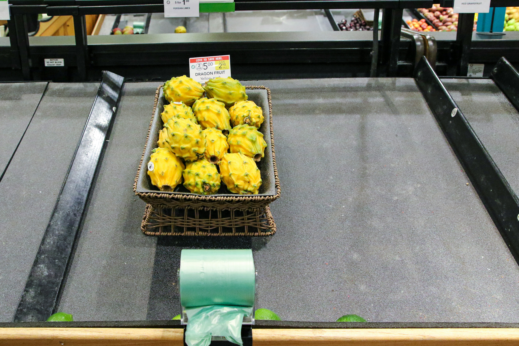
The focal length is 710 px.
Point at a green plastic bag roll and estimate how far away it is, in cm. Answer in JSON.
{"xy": [217, 277], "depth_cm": 106.7}
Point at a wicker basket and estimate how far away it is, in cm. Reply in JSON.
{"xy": [217, 197], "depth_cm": 137.9}
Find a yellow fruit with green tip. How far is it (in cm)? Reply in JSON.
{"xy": [182, 138], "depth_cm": 143.4}
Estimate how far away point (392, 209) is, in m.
1.59
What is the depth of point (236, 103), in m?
1.63
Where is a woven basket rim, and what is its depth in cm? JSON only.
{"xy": [210, 197], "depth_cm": 138.0}
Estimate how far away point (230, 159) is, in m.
1.44
